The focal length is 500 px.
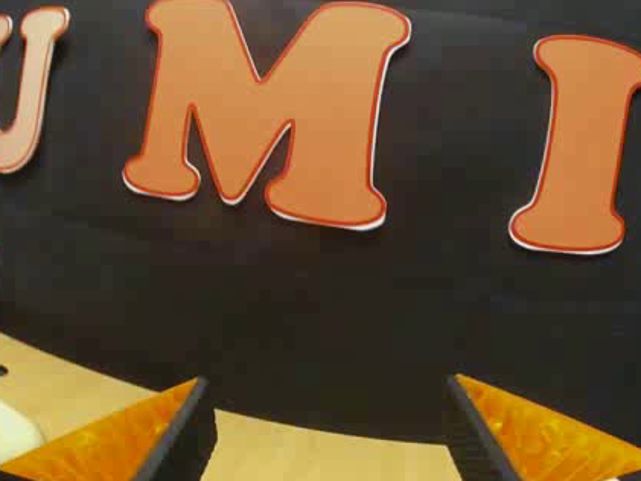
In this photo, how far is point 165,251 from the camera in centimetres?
66.1

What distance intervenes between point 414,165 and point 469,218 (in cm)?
9.8

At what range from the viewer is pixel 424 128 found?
55.1 cm

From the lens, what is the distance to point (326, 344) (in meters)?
0.648

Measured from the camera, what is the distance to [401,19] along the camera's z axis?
20.95 inches

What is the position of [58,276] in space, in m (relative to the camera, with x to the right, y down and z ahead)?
(-0.420, 0.079, 0.715)

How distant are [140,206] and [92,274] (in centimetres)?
16.0

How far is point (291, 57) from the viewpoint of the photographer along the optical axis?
564 millimetres

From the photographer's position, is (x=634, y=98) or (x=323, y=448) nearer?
(x=634, y=98)

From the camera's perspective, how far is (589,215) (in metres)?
0.535

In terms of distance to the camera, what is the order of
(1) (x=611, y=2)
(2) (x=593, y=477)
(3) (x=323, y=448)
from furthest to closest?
(3) (x=323, y=448), (1) (x=611, y=2), (2) (x=593, y=477)

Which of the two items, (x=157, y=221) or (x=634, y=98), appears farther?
(x=157, y=221)

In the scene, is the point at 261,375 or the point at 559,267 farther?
the point at 261,375

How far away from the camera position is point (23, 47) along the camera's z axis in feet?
2.164

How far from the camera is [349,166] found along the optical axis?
57.4 centimetres

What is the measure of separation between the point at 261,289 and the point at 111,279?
23.8 centimetres

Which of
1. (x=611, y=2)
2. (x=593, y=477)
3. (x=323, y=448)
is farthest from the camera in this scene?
(x=323, y=448)

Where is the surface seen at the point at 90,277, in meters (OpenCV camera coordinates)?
(-0.352, 0.075, 0.701)

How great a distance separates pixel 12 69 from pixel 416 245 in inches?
28.47

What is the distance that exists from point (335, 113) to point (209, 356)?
16.91 inches

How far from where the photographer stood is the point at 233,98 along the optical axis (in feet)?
1.926

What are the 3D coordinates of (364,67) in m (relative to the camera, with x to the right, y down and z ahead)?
(0.053, -0.231, 0.548)

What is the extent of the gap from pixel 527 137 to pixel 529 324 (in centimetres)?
26.7
